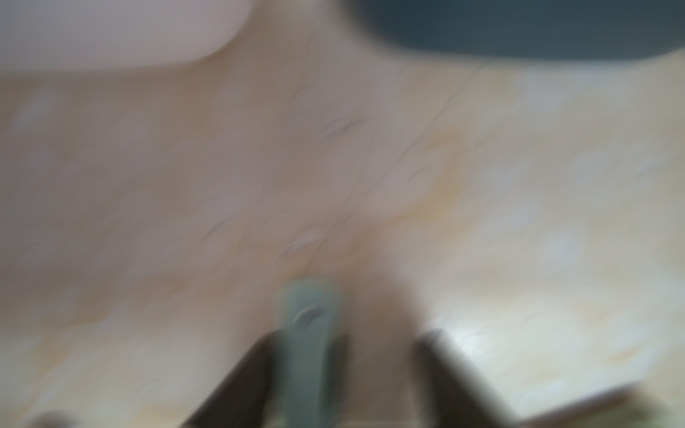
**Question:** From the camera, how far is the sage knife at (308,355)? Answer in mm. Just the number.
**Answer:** 90

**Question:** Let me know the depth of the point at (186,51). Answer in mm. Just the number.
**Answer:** 83

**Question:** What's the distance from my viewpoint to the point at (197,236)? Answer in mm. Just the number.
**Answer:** 98

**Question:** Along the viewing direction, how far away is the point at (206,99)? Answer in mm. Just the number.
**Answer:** 97

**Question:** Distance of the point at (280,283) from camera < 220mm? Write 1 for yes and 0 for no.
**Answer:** 1

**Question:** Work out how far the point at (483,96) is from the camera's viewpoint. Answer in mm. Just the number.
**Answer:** 95

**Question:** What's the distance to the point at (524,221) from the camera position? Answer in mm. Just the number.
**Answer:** 96

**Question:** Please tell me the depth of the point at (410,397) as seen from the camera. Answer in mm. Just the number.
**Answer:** 98

